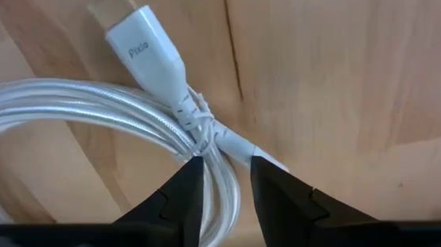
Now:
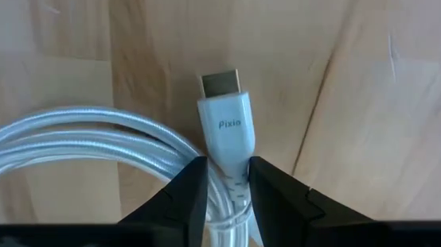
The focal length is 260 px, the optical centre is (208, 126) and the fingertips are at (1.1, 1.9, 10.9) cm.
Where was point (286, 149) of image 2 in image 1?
[221, 69]
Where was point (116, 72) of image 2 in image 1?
[21, 45]
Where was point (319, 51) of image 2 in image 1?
out of view
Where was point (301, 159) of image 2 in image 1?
[241, 77]
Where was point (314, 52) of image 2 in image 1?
out of view
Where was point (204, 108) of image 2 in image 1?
[110, 41]
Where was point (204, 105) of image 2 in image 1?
[107, 38]
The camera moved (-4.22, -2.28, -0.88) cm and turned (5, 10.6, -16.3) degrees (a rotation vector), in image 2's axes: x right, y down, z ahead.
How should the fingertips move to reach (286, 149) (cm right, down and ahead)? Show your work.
Same point in image 1: (221, 69)
Lens distortion: small
With the camera's turn undone = (221, 69) rotated by (-5, -10.6, 16.3) degrees = (186, 91)
Parallax in x = 186 − 286 = -100 px
Pixels from centre = 186 − 208 = -22 px
Depth = (focal length × move right − pixels from centre × move ahead) ÷ parallax = (260 × (-4.22) − (-22) × (-0.88)) ÷ (-100) = (-1097.2 − 19.36) ÷ (-100) = -1116.56 ÷ (-100) = 11.2 cm
Right of the camera = (x − centre x) × depth ÷ focal length = (286 − 208) × 11.2 ÷ 260 = 3.4 cm
Down from the camera = (y − centre y) × depth ÷ focal length = (149 − 126) × 11.2 ÷ 260 = 1.0 cm
From the fingertips = (right, down, depth) − fingertips = (3.4, 1.0, 11.2) − (1.1, 1.9, 10.9) = (2.3, -0.9, 0.3) cm
Between the fingers? maybe
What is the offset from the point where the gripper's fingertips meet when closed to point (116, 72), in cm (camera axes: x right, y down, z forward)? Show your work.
Same point in image 1: (21, 45)
Lens distortion: small
With the camera's turn undone = (21, 45) rotated by (-5, -10.6, 16.3) degrees = (-21, -4)
Parallax in x = -21 − 116 = -137 px
Pixels from centre = -21 − 208 = -229 px
Depth = (focal length × move right − pixels from centre × move ahead) ÷ parallax = (260 × (-4.22) − (-229) × (-0.88)) ÷ (-137) = (-1097.2 − 201.52) ÷ (-137) = -1298.72 ÷ (-137) = 9.5 cm
Right of the camera = (x − centre x) × depth ÷ focal length = (116 − 208) × 9.5 ÷ 260 = -3.4 cm
Down from the camera = (y − centre y) × depth ÷ focal length = (72 − 126) × 9.5 ÷ 260 = -2.0 cm
From the fingertips = (right, down, depth) − fingertips = (-3.4, -2.0, 9.5) − (1.1, 1.9, 10.9) = (-4.5, -3.9, -1.4) cm
Between the fingers? no
